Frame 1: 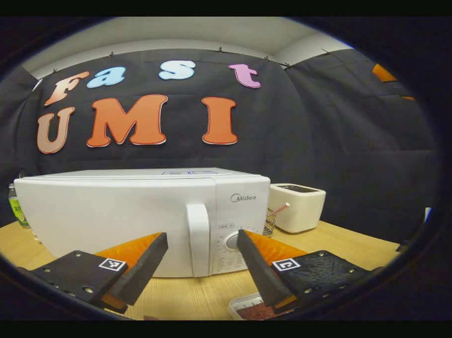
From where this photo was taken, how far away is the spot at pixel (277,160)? 80.0 cm
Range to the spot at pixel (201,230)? 16.5 cm
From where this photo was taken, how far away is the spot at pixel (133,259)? 7.8 cm
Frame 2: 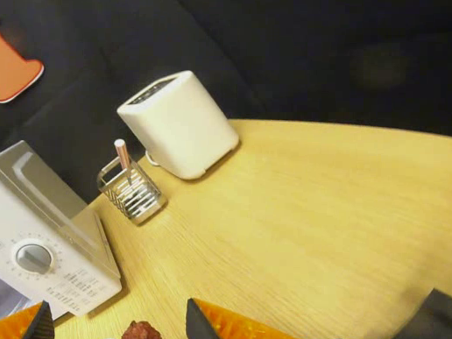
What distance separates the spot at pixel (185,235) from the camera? 34.0 cm
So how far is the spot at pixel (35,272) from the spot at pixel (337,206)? 31.1 cm
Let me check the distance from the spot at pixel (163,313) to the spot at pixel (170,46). 71.5 cm
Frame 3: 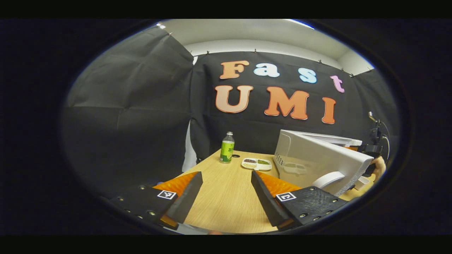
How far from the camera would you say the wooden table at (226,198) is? 28.1 cm
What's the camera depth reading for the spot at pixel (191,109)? 109.8 cm
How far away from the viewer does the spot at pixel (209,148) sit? 115.6 cm
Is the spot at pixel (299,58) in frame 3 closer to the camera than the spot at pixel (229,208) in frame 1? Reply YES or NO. NO
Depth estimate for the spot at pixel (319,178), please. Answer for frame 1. 91.1 cm
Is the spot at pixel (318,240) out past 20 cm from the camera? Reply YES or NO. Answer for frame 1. YES
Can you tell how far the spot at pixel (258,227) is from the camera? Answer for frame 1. 21.0 cm
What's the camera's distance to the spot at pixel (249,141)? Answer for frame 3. 94.4 cm
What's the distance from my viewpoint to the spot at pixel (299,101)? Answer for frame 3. 76.3 cm
